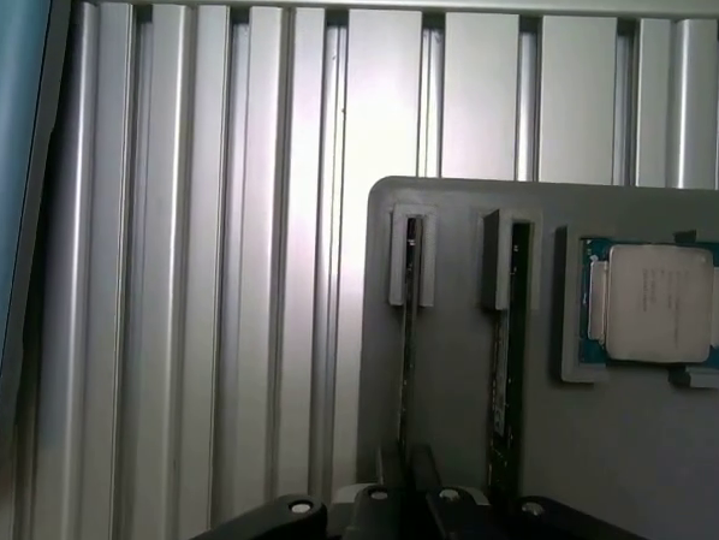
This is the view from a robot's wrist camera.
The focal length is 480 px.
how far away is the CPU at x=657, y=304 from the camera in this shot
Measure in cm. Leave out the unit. 16.7
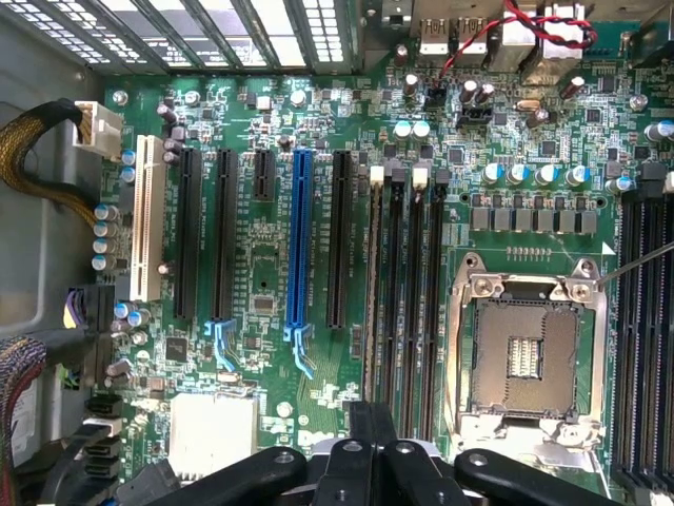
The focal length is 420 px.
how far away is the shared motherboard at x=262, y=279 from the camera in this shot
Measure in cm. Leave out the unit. 22.3
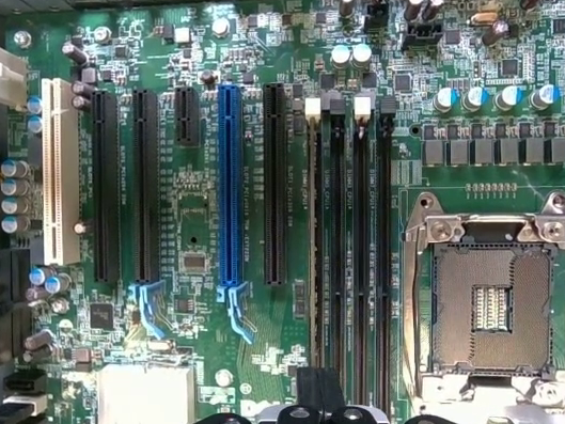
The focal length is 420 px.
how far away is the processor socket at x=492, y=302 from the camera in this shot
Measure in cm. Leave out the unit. 18.4
